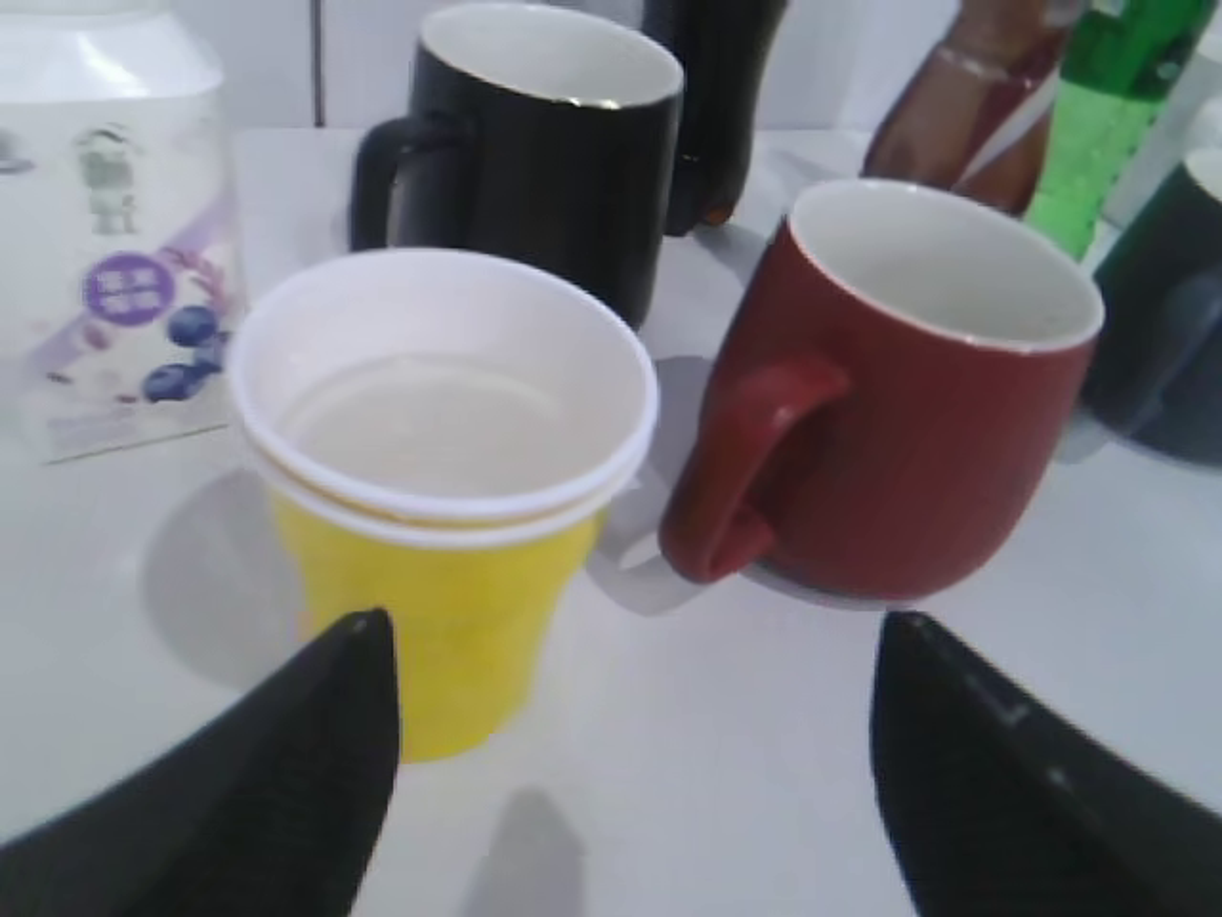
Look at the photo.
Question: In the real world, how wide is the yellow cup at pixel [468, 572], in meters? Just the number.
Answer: 0.062

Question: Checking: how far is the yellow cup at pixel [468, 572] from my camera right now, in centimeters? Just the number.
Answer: 14.5

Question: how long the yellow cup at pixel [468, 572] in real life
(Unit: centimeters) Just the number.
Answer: 8.8

